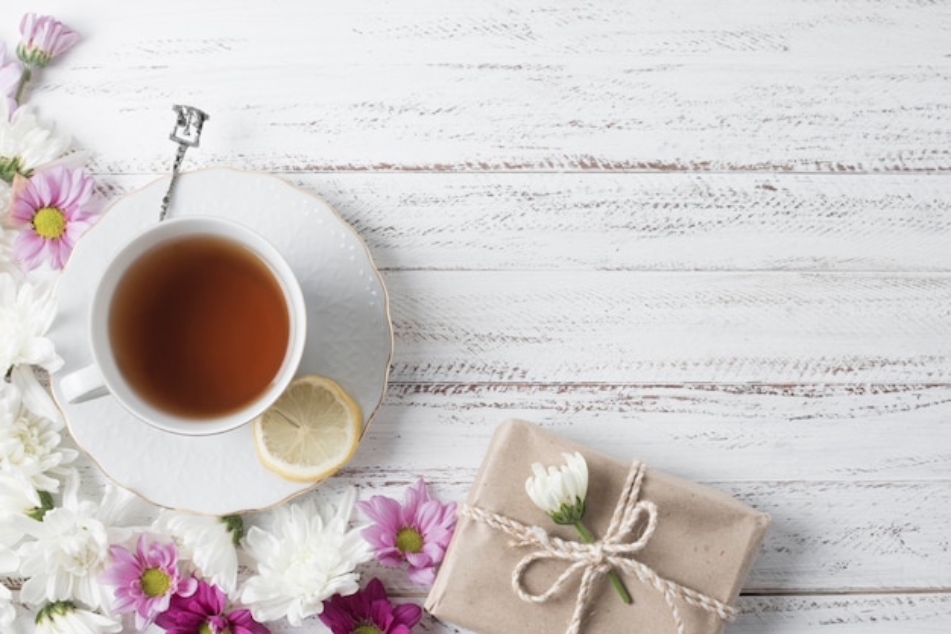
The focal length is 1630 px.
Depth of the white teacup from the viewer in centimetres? It's roughly 70.2 centimetres from the lens.
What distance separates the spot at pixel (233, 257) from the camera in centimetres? It's roughly 69.2 centimetres from the lens.
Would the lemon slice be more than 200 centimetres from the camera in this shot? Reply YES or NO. NO
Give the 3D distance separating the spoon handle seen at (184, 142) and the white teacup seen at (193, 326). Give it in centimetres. 8.5 centimetres or so.
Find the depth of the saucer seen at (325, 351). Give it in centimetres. Roughly 72.0 centimetres.
